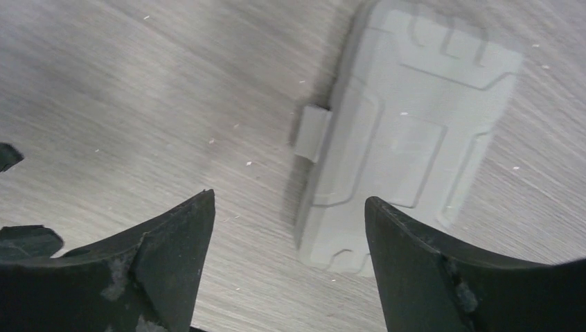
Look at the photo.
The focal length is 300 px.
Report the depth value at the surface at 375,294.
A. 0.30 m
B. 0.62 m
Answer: A. 0.30 m
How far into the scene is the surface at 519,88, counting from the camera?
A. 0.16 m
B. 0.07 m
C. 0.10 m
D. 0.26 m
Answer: D. 0.26 m
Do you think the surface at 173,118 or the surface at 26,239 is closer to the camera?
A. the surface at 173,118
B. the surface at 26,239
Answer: B. the surface at 26,239
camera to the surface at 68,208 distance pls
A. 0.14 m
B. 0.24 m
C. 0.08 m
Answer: B. 0.24 m
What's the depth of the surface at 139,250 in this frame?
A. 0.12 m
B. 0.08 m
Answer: B. 0.08 m
